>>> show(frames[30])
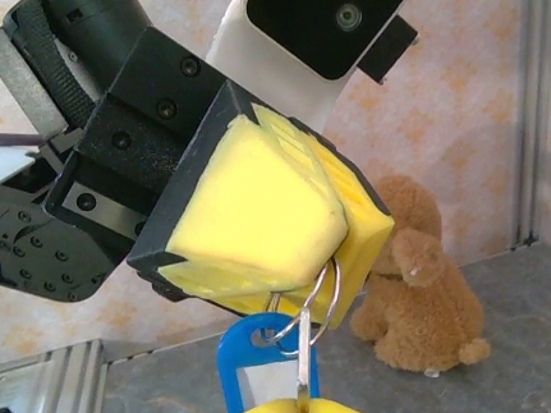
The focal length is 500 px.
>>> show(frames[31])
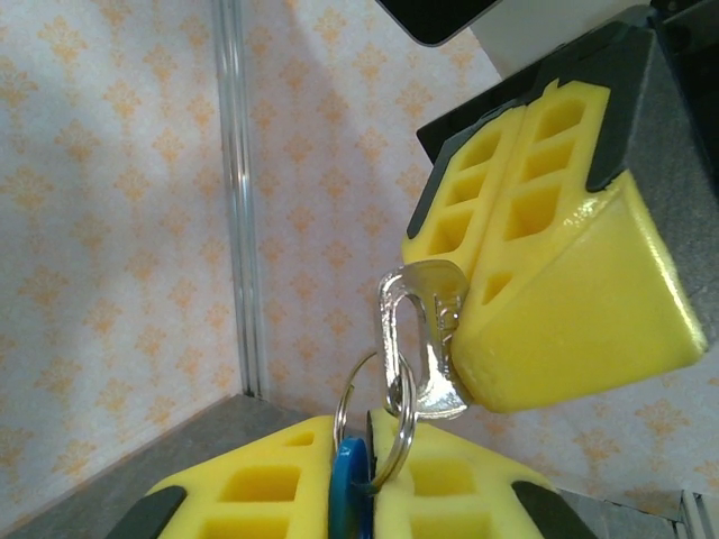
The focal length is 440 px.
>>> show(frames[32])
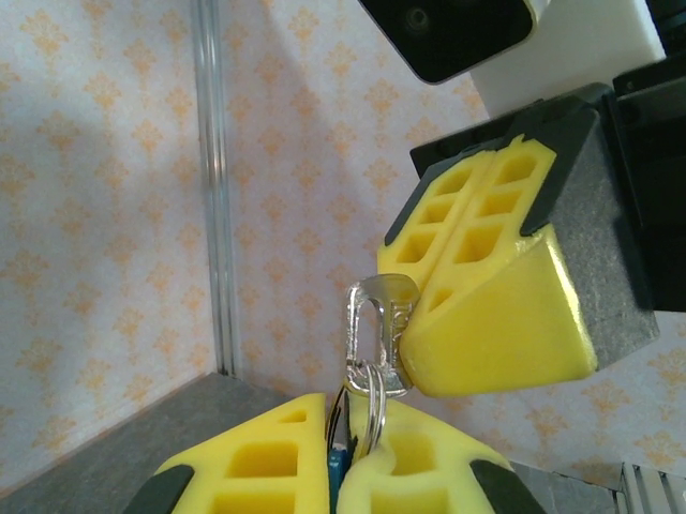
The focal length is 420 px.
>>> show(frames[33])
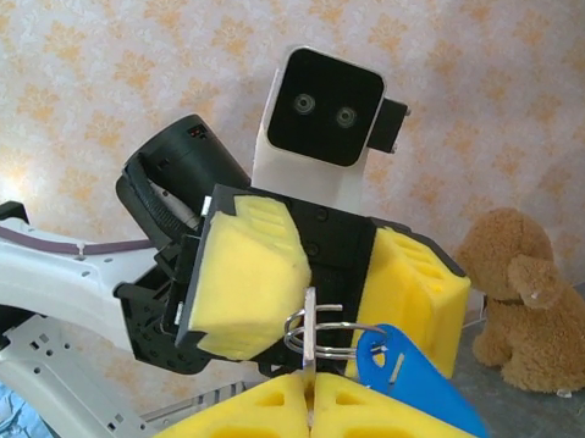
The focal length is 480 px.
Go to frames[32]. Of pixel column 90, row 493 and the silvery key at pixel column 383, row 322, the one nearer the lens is the silvery key at pixel column 383, row 322.
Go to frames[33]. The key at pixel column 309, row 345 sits 94 millimetres from the camera.
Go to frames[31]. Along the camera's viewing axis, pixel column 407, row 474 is 66 millimetres out.
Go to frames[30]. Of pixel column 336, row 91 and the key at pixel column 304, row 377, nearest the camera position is the key at pixel column 304, row 377.
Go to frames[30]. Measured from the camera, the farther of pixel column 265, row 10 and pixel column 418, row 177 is pixel column 418, row 177.
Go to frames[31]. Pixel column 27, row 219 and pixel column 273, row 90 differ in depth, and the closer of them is pixel column 27, row 219.
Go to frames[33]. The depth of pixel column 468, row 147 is 745 millimetres.
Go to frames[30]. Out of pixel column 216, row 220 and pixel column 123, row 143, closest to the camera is pixel column 216, row 220.
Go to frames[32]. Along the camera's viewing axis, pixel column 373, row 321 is 86 millimetres out.
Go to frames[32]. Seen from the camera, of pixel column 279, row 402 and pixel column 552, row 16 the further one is pixel column 279, row 402.
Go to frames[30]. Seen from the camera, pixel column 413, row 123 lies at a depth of 747 millimetres.
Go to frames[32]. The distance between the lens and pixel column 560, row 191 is 85 millimetres.
